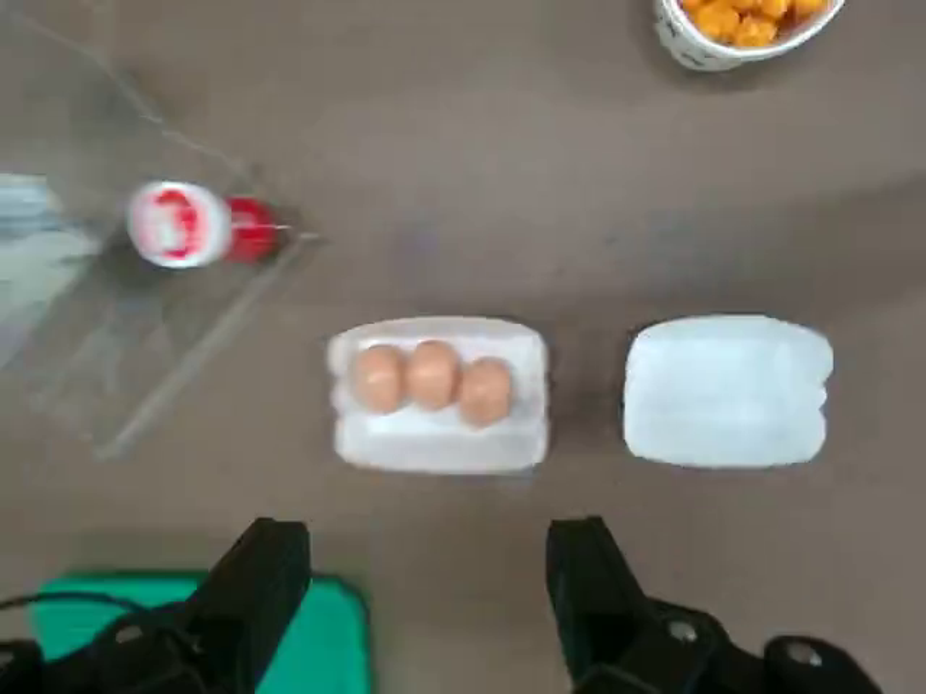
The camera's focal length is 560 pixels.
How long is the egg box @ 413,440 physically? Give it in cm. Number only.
18.5
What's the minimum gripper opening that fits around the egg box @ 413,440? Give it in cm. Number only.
13.0
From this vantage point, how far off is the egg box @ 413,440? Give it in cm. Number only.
48.1
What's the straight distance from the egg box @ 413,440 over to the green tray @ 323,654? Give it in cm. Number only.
24.0
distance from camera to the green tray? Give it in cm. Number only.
53.5
